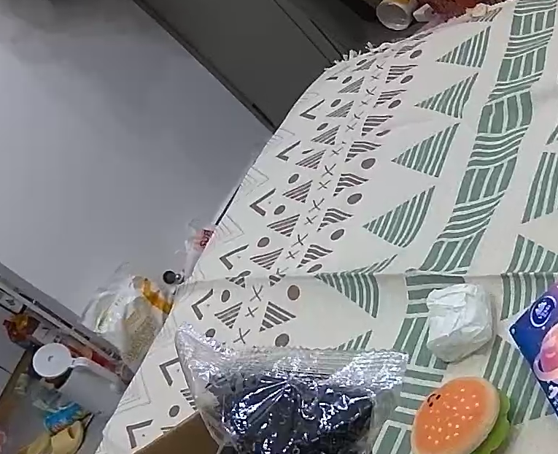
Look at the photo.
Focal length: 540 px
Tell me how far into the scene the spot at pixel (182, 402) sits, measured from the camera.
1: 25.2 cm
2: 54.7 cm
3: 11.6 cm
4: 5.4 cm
2: 54.7 cm

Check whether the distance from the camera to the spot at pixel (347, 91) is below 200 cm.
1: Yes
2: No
1: Yes

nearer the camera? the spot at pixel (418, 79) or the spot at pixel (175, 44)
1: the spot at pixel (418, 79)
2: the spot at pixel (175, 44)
1: the spot at pixel (418, 79)

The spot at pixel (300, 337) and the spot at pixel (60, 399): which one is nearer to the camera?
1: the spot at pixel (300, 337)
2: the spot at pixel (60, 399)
1: the spot at pixel (300, 337)

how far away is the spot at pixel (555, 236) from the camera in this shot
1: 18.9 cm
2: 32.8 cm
2: 32.8 cm

